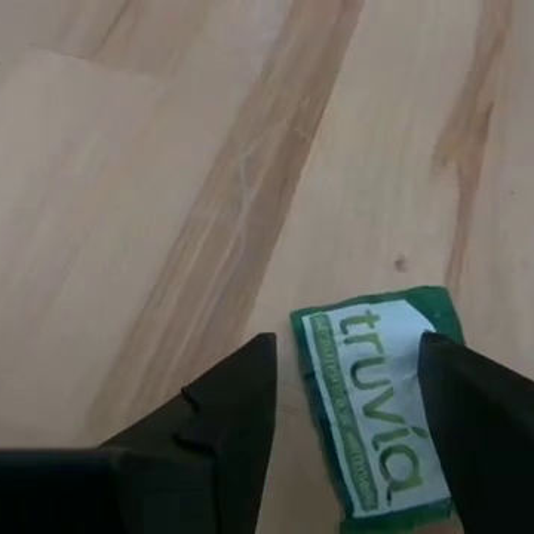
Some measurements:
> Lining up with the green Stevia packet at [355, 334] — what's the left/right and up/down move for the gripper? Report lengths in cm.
right 0.2 centimeters, up 0.2 centimeters
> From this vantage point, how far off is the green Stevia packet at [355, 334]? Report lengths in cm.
about 11.2 centimeters
